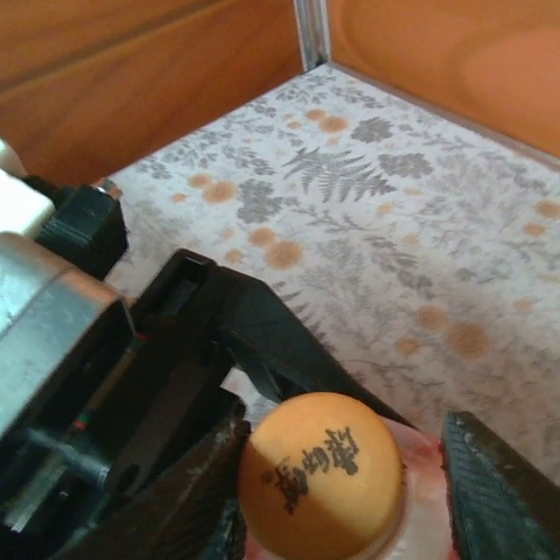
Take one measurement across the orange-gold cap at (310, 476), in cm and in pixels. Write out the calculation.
Physical size ≈ 2.8 cm
Opposite edges: (239, 476), (403, 476)
Size in pixels = 403 − 239 = 164 px
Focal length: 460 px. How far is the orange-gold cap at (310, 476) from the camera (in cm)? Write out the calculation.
Depth = focal length × physical size / size in pixels = 460 × 2.8 / 164 = 7.9 cm
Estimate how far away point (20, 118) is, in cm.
56.9
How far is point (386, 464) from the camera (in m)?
0.078
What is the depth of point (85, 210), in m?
0.088
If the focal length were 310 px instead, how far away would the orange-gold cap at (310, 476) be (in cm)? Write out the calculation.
Depth = focal length × physical size / size in pixels = 310 × 2.8 / 164 = 5.3 cm
